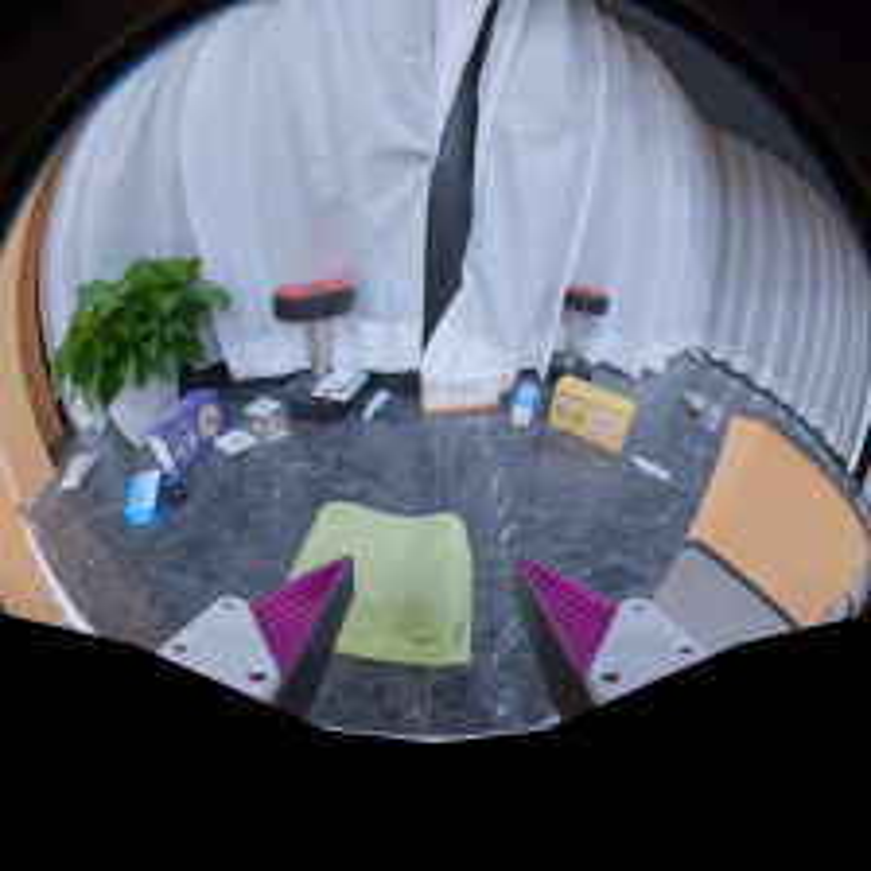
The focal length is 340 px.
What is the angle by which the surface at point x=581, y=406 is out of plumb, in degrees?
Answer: About 8°
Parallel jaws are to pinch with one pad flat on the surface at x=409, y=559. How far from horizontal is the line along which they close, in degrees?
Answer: About 87°
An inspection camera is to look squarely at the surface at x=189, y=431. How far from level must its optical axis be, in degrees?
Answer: About 5°
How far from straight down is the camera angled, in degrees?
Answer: About 55°
